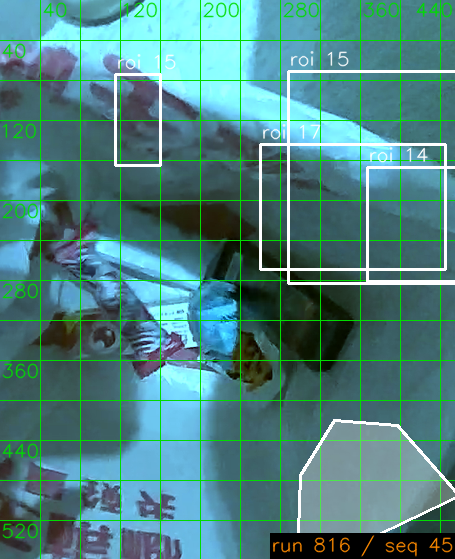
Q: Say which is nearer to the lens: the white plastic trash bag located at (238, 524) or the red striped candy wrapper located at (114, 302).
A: The white plastic trash bag is nearer.
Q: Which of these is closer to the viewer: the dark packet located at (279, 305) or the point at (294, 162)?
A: The point at (294, 162), I think.
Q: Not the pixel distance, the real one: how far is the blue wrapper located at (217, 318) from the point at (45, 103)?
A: The distance is about 195 mm.
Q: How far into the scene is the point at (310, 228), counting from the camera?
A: Somewhere near 250 mm.
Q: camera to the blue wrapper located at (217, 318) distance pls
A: About 329 mm from the camera.
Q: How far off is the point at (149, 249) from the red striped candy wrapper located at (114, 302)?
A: roughly 50 mm
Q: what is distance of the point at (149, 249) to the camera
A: The point at (149, 249) sits about 336 mm away.
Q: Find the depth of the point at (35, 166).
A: The camera is 219 mm from the point at (35, 166).
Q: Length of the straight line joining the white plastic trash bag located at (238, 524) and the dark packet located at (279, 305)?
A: Roughly 132 mm in a straight line.
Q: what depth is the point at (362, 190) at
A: About 153 mm.
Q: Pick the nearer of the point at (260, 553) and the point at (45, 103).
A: It's the point at (45, 103).
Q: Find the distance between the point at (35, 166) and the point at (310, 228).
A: Roughly 137 mm.
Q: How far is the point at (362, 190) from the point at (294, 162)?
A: About 23 mm, straight-line.
